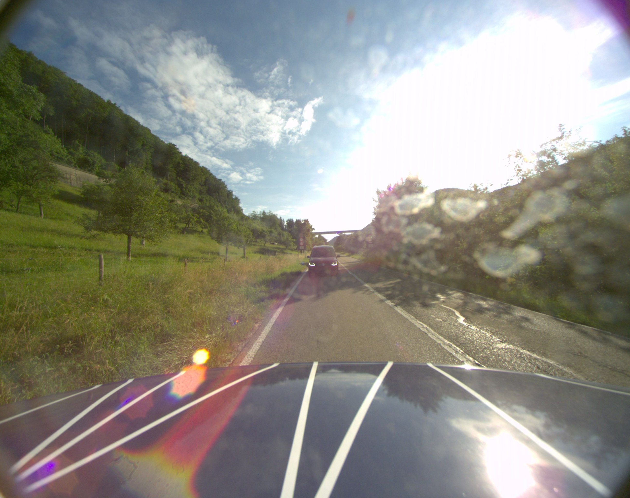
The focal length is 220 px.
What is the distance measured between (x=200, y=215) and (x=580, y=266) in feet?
156

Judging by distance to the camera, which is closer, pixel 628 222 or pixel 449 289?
pixel 628 222

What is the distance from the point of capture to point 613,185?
5.43 m

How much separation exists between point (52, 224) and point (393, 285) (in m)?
29.9

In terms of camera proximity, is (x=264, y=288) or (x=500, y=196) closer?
(x=264, y=288)

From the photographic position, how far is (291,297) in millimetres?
7764

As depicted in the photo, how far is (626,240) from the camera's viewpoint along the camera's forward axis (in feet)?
16.9

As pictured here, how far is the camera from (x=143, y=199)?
1190 cm

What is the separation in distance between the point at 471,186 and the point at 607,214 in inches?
407

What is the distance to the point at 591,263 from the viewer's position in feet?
20.4

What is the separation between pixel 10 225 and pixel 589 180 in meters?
33.7

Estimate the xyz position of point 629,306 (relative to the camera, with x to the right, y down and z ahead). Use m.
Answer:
(7.47, 1.32, 5.27)

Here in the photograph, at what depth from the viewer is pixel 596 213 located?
555 cm

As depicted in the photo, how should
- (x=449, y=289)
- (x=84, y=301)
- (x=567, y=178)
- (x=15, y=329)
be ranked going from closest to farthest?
(x=15, y=329) → (x=84, y=301) → (x=449, y=289) → (x=567, y=178)

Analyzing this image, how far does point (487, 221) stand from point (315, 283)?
453 inches

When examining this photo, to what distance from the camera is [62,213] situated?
27.9 m

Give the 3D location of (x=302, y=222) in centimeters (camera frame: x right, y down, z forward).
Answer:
(-353, -759, 5882)

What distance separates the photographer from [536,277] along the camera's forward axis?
8.22m

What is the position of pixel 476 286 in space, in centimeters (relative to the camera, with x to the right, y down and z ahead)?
(611, 132, 841)

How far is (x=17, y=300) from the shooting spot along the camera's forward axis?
414 cm

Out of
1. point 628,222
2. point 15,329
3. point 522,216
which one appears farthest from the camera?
point 522,216

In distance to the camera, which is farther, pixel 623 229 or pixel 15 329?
pixel 623 229

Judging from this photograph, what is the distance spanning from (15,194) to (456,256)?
4073cm
